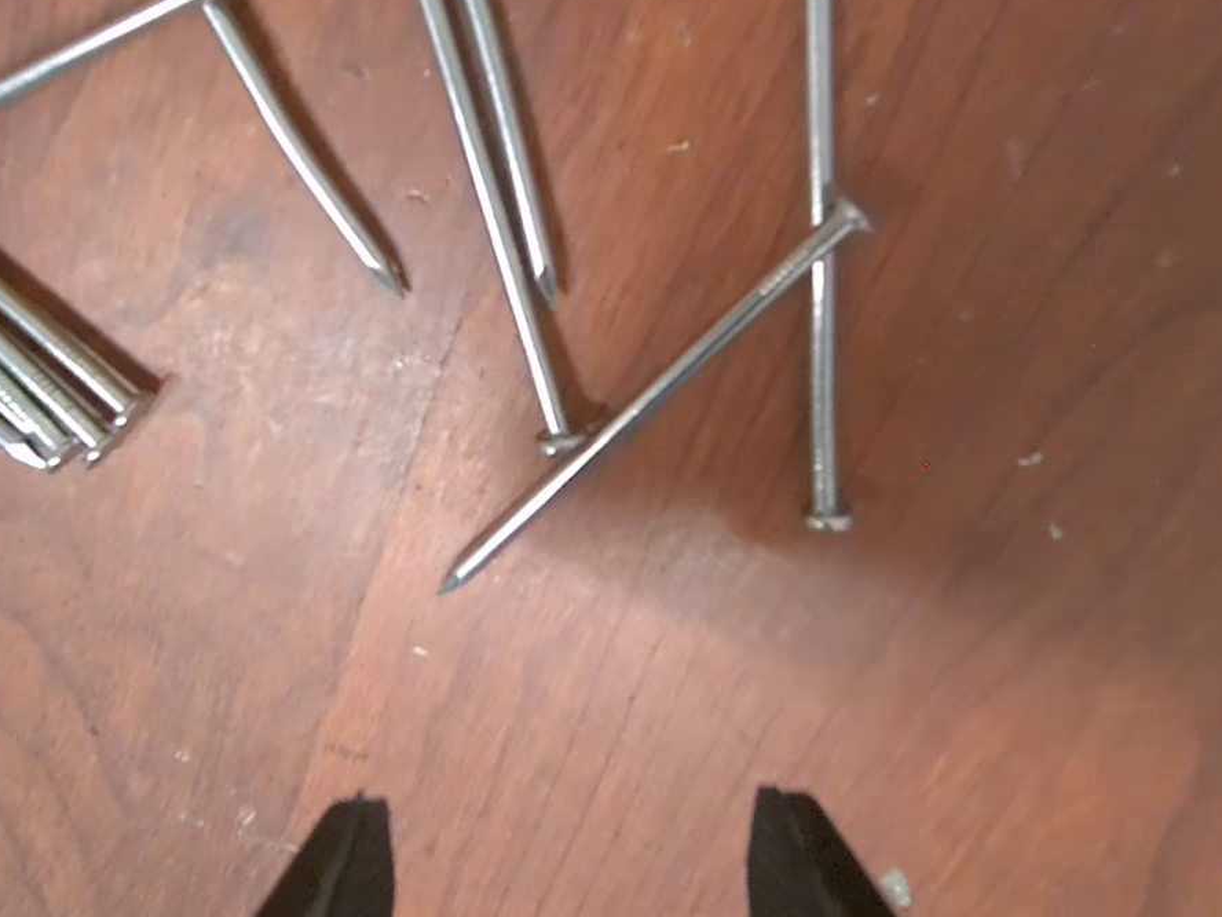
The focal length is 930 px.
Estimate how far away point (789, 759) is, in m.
0.13
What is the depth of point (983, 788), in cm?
12.8
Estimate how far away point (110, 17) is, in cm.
11.3
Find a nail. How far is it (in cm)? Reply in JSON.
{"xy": [847, 220], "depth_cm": 10.2}
